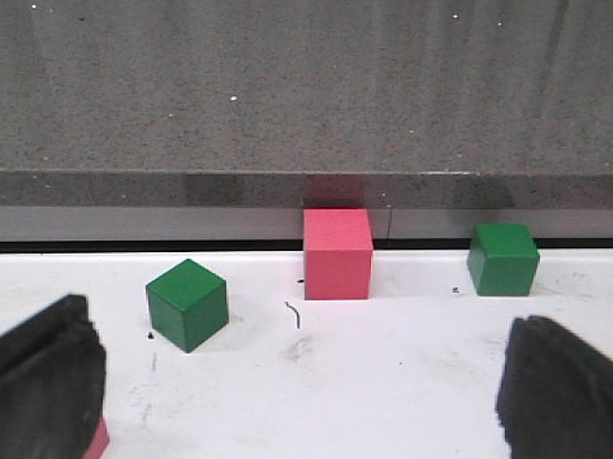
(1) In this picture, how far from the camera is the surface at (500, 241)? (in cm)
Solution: I'd estimate 58.3 centimeters.
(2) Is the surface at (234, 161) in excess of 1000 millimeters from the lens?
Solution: No.
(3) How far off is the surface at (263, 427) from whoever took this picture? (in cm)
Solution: Roughly 48.1 centimeters from the viewpoint.
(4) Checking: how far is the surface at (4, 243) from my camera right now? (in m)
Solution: 0.646 meters.
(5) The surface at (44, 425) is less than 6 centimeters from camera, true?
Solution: No.
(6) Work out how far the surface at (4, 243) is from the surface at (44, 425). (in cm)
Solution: Roughly 61.3 centimeters in a straight line.
